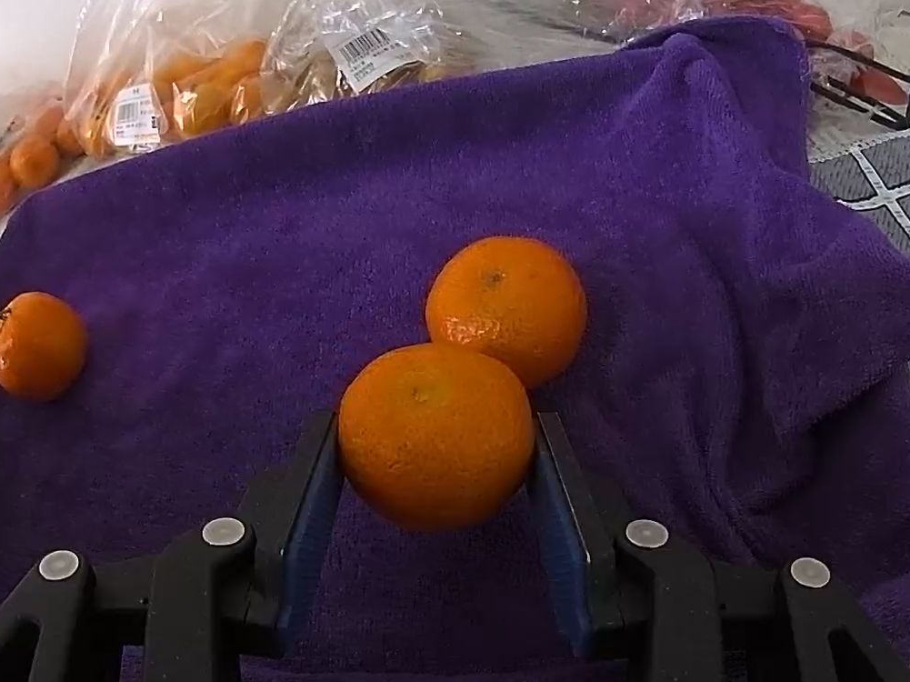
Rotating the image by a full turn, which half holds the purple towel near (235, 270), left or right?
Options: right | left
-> left
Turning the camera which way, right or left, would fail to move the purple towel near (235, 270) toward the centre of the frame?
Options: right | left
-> right
